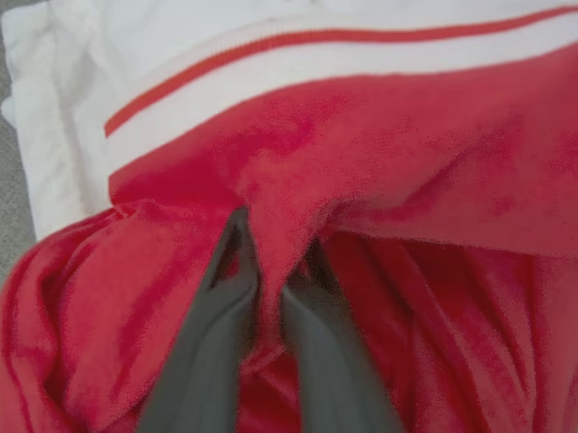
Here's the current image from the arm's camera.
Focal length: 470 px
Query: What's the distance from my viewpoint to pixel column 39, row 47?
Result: About 147 mm from the camera.
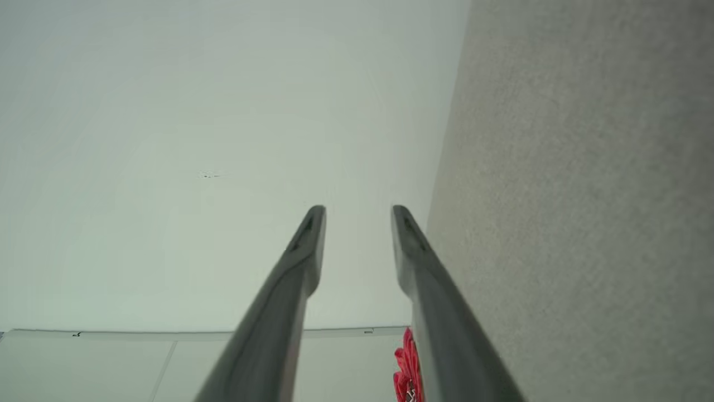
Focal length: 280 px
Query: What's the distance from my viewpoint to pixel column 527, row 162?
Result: About 191 mm from the camera.
